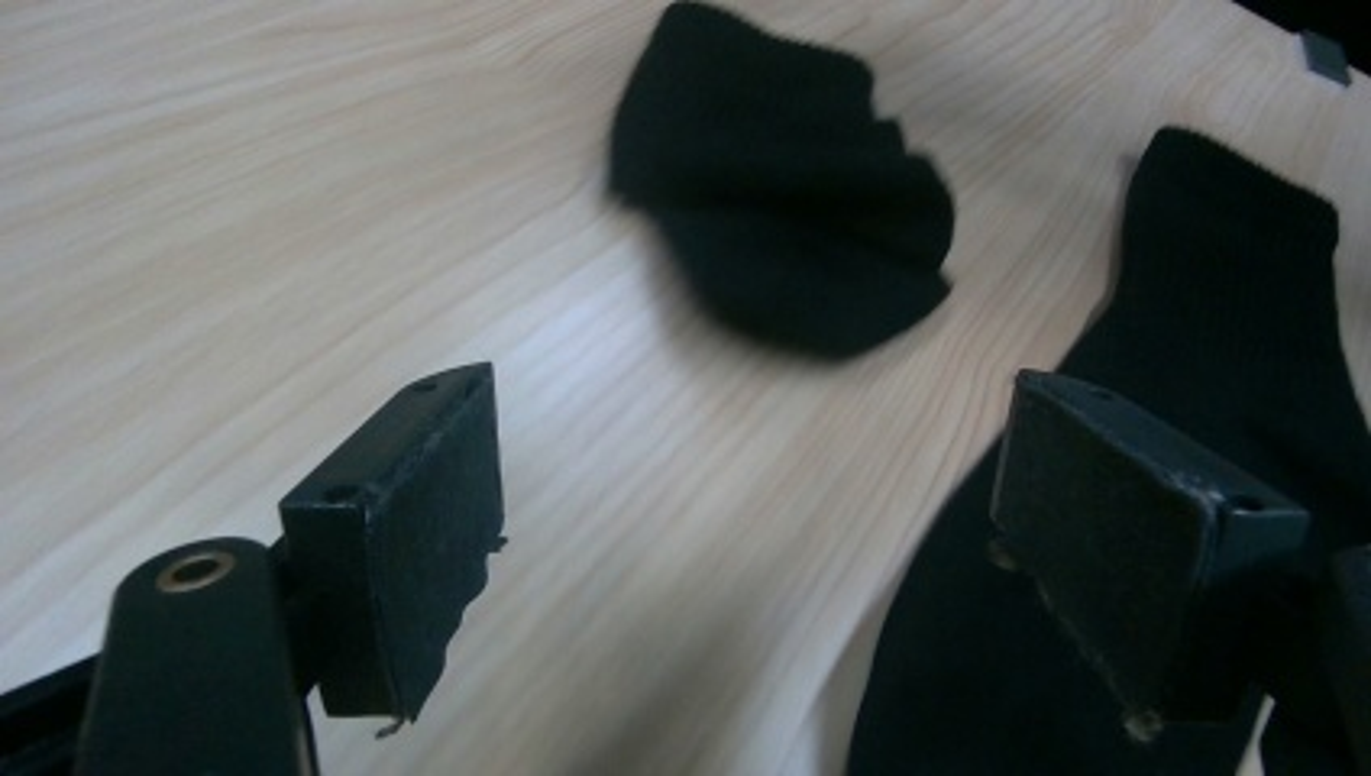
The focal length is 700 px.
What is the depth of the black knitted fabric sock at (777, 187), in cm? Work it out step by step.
Physical span: about 10.3 cm
Edge pixels: (615, 129), (946, 248)
Span in the image = sqrt((946 - 615)^2 + (248 - 129)^2) = 352 px
Depth = focal length * physical span / span in the image = 700 * 10.3 / 352 = 20.5 cm
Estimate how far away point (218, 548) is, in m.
0.065
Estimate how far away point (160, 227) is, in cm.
15.6
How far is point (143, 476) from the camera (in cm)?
12.6
